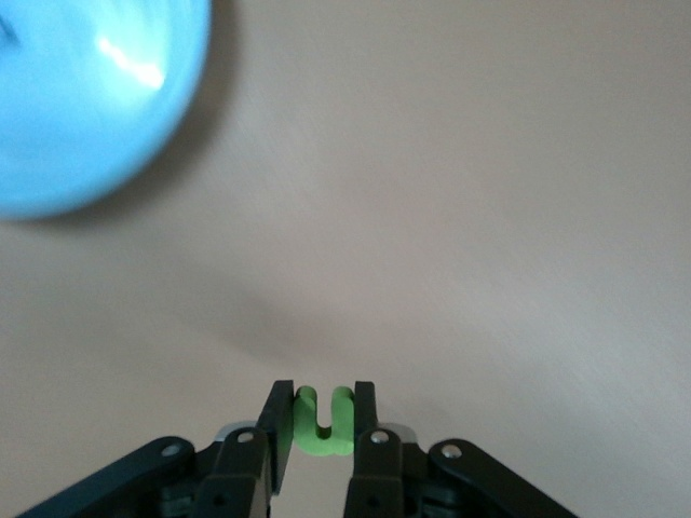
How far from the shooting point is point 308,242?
0.725ft

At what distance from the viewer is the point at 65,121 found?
0.706ft

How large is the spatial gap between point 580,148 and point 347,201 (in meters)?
0.124

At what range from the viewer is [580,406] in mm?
220

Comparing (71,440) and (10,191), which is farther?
(71,440)

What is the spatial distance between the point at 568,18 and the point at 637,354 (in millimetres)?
178

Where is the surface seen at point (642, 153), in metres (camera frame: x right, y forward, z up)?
(0.152, 0.215, 0.057)

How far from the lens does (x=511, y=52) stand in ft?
0.704

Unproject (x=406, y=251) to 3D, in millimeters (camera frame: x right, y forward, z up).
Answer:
(30, 220, 6)

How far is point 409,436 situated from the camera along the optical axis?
0.172 m

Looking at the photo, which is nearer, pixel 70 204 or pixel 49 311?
pixel 70 204

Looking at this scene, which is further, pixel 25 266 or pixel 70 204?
pixel 25 266

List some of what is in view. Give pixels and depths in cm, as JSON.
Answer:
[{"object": "blue plate", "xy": [81, 101], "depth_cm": 21.5}, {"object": "clamped green letter", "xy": [307, 422], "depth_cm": 15.2}]

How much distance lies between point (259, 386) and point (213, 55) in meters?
0.177

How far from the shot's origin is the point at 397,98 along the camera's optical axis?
0.712 feet

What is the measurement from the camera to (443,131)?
0.217m

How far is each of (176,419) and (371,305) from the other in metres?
0.123

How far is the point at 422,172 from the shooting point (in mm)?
218
